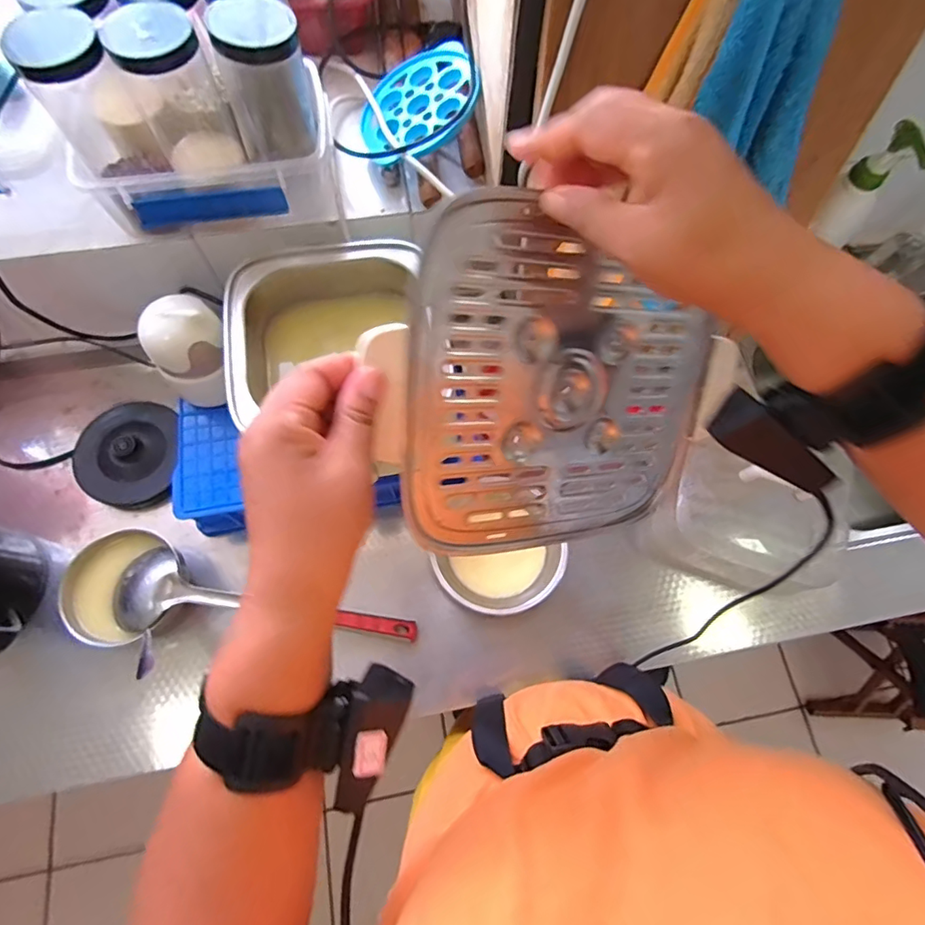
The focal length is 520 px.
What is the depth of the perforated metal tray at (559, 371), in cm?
34.3
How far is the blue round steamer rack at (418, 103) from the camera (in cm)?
58.6
